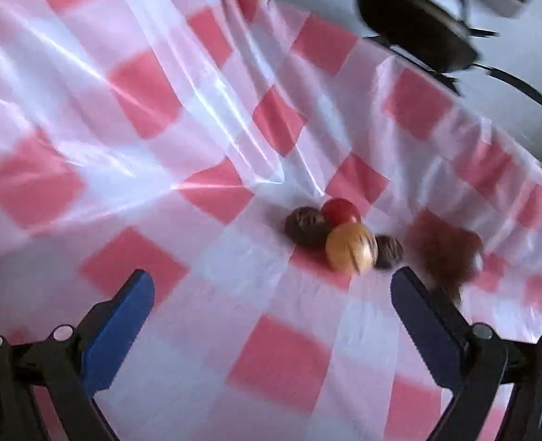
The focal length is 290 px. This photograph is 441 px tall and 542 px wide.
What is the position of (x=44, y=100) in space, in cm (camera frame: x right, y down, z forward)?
(-13.7, -6.7, 12.1)

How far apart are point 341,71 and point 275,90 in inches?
2.80

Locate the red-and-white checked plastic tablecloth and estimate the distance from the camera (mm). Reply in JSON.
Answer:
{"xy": [135, 211], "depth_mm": 204}

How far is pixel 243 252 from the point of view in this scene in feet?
0.725

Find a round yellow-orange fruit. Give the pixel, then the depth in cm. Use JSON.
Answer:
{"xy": [351, 248], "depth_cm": 22.0}

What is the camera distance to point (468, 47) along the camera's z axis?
1.195 feet

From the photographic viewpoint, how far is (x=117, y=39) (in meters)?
0.142

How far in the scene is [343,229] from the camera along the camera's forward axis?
8.96 inches

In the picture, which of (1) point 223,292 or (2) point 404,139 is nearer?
(1) point 223,292

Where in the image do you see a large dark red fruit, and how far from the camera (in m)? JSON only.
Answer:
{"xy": [446, 250], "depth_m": 0.267}

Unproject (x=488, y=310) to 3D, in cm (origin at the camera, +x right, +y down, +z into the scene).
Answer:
(27.5, 12.4, 27.9)

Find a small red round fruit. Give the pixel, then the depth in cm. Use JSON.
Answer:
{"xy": [340, 211], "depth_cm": 25.8}

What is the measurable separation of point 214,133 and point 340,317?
18.2cm

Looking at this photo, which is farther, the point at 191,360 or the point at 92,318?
the point at 191,360

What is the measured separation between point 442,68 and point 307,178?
0.404 meters

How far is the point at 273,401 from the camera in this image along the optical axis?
0.145 meters

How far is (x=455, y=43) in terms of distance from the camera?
36.4 centimetres

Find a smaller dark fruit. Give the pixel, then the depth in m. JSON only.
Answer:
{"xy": [388, 253], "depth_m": 0.257}

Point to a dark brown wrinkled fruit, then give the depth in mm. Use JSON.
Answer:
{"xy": [306, 227], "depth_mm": 241}

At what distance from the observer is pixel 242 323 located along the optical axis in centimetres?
17.8

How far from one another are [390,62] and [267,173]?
0.168 metres

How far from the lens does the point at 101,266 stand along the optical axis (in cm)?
16.3

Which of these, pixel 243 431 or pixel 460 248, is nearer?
pixel 243 431
